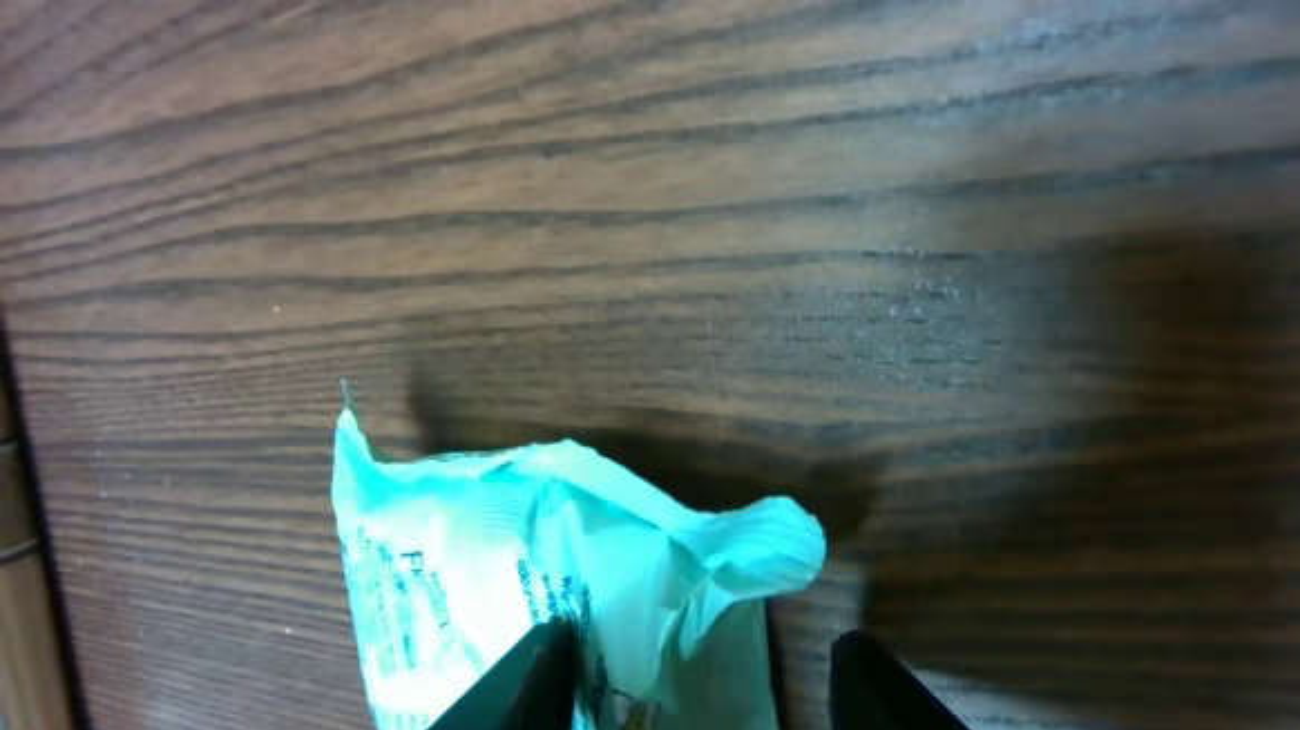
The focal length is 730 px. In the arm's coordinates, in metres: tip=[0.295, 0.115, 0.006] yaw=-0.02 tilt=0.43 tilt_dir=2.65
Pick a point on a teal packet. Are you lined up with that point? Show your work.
Teal packet: at (503, 539)
Going straight down, the gripper lands at: (721, 645)
Gap right in the picture ~ -0.030 m
Gap up in the picture ~ 0.013 m
Picture right, in the arm's axes = (cos(yaw), sin(yaw)) = (cos(-0.02), sin(-0.02)) = (1.000, -0.020)
Picture up, in the arm's axes = (-sin(yaw), cos(yaw)) = (0.020, 1.000)
Move = gap right * picture right + gap up * picture up = -0.030 * (1.000, -0.020) + 0.013 * (0.020, 1.000) = (-0.030, 0.014) m
Target = tip + move = (0.295, 0.115) + (-0.030, 0.014) = (0.265, 0.129) m
Distance to move = sqrt((-0.030)**2 + 0.014**2) = 0.033 m
Lined up (within 0.02 m)? 0.033 >= 0.02, so no
